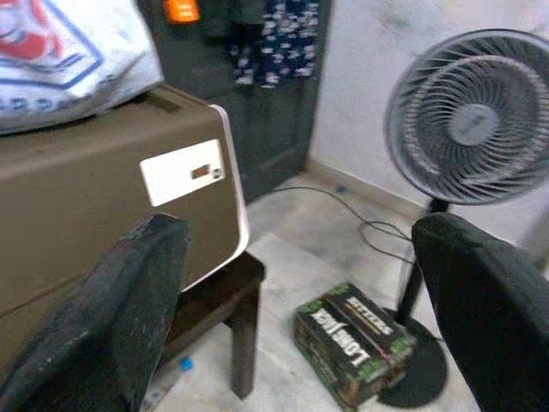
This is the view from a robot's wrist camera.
[request] what is distance of the point at x=205, y=57 to the camera
Use cm.
[reply] Approximately 94.9 cm.
[request] what is distance of the point at x=304, y=30 to the camera
Use cm.
[reply] Approximately 110.4 cm.
[request] what is distance of the point at x=127, y=336 to the camera
Use cm.
[reply] Approximately 6.4 cm.
[request] what is distance of the point at x=217, y=70 to the camera
Use cm.
[reply] Approximately 100.2 cm.
[request] what is distance of the point at x=310, y=384 to the camera
Use cm.
[reply] Approximately 85.4 cm.
[request] what is distance of the point at x=226, y=233 to the camera
Use cm.
[reply] Approximately 43.7 cm.
